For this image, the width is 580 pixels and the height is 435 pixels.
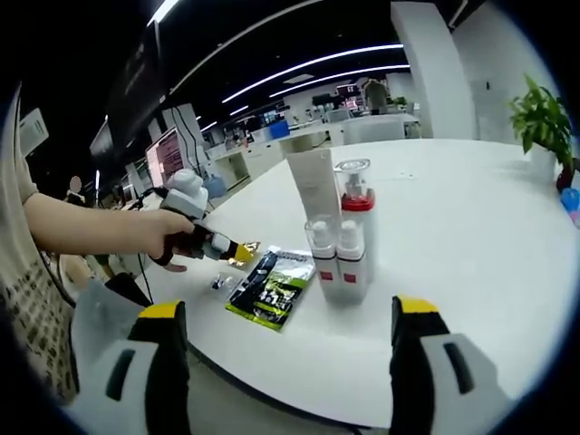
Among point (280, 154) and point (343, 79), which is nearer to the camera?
point (280, 154)

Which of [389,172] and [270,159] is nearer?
[389,172]

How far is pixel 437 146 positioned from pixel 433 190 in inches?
20.26

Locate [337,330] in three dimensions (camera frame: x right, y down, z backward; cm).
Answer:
(6.1, 13.9, -19.6)

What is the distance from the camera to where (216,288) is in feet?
1.071

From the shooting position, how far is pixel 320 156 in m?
0.197

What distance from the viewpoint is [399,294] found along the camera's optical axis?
0.204 m

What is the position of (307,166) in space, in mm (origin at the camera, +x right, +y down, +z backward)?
(23, -57, -210)

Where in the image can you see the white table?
(471, 217)

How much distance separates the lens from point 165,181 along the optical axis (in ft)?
2.195

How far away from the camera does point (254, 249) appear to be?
395 mm

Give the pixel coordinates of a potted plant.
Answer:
[541, 122]

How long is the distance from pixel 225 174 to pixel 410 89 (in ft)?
17.553

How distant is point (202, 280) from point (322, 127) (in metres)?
2.751

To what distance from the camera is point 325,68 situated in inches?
163.90

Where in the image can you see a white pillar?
(434, 68)

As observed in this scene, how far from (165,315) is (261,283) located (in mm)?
240

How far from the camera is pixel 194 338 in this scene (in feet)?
0.754

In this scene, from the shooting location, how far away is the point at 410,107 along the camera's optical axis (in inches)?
119.94

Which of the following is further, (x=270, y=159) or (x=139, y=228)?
(x=270, y=159)
